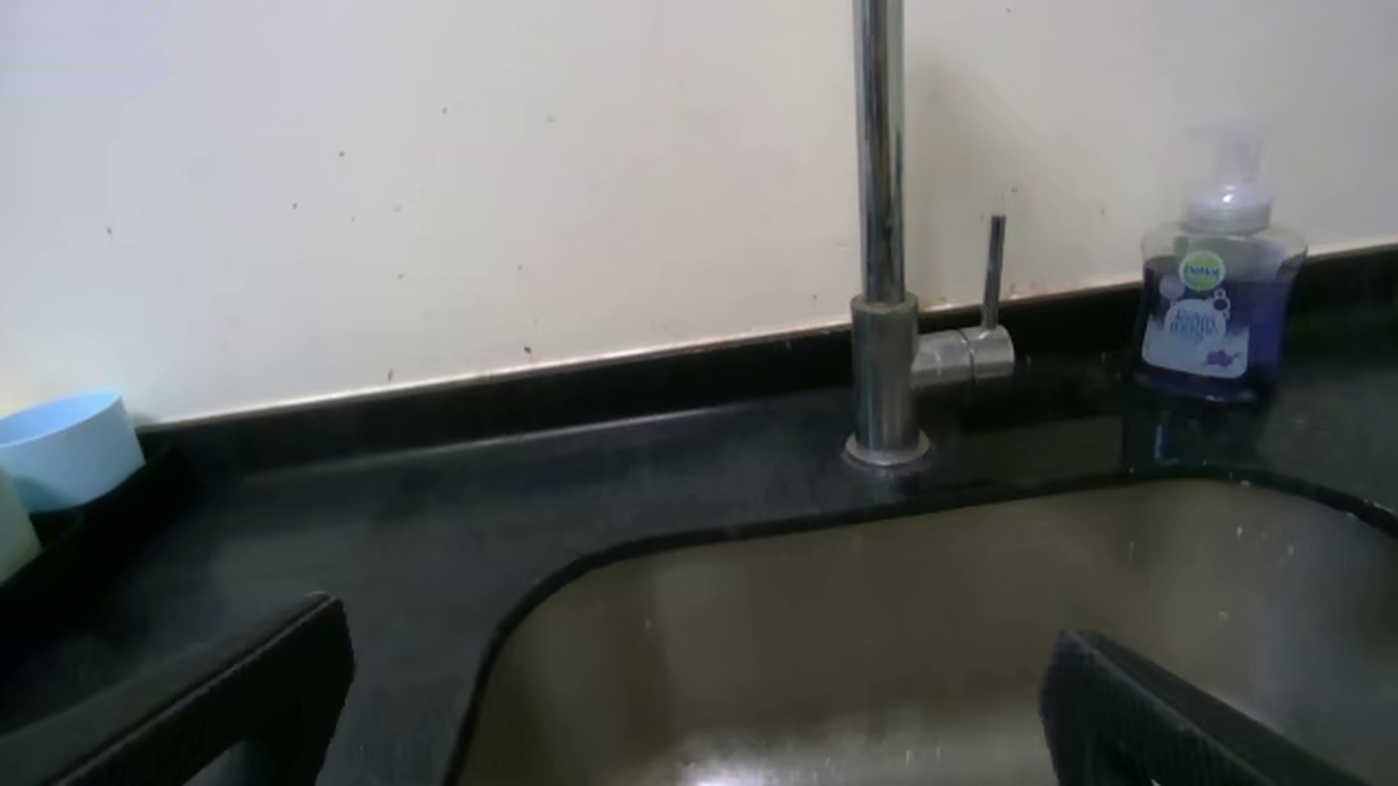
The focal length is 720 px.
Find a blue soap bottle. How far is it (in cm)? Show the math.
Position in the image: (1226, 260)
Edges: (1188, 394), (1251, 137)
Span in the image = sqrt((1251 - 1188)**2 + (394 - 137)**2) = 265 px
Real span ~ 15.1 cm
Depth = focal length * real span / span in the image = 720 * 15.1 / 265 = 41.0 cm
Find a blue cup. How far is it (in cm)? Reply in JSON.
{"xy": [70, 448], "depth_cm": 44.0}
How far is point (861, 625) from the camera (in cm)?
39.4
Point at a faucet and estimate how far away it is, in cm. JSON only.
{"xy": [905, 361], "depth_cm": 39.7}
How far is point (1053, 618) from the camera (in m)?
0.401
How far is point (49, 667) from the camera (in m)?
0.376
